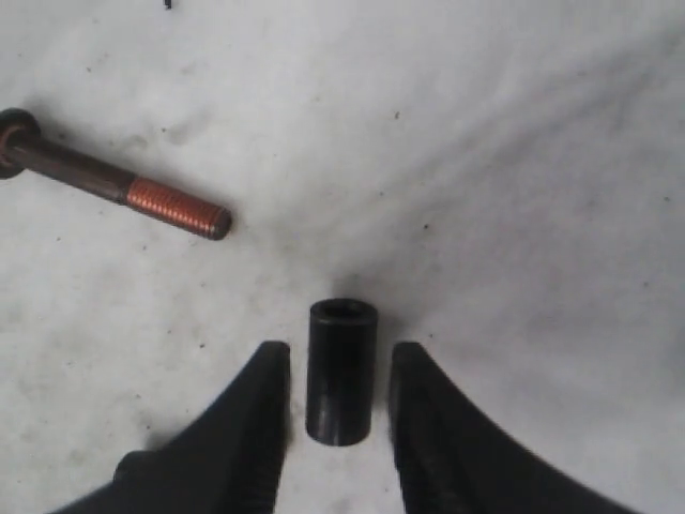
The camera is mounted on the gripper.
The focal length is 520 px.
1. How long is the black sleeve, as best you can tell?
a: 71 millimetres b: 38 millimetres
b
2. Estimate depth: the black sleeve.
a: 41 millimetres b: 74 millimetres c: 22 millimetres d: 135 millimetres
d
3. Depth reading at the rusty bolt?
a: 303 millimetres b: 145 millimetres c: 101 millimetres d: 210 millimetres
b
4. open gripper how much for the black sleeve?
18 millimetres
